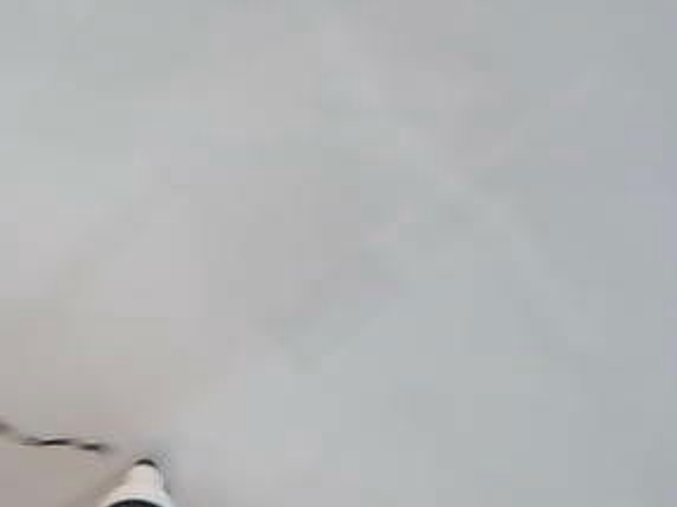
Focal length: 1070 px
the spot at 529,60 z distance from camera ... 14 cm
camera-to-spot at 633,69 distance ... 14 cm
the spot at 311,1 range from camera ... 15 cm
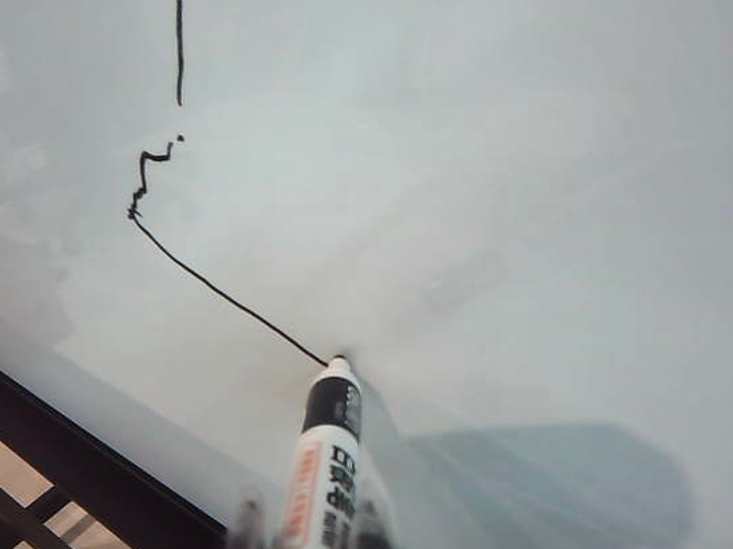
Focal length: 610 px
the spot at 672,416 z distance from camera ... 14 cm
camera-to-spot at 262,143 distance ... 17 cm
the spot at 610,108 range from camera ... 11 cm
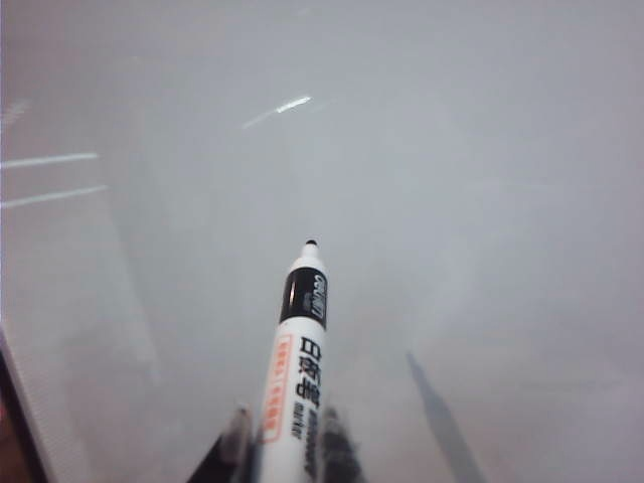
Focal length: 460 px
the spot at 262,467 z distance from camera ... 8 cm
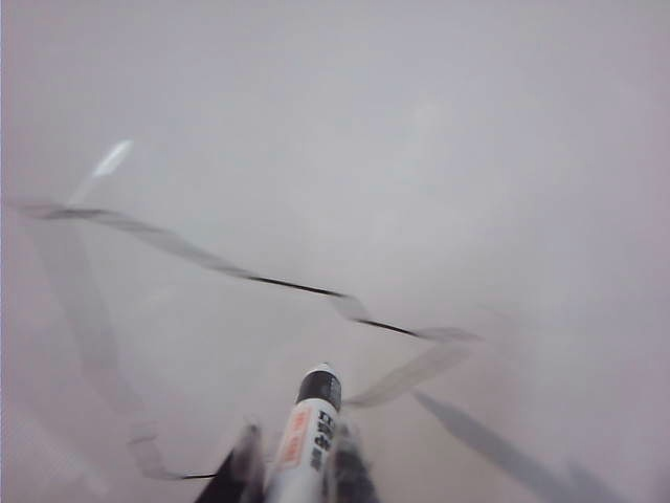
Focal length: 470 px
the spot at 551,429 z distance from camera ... 25 cm
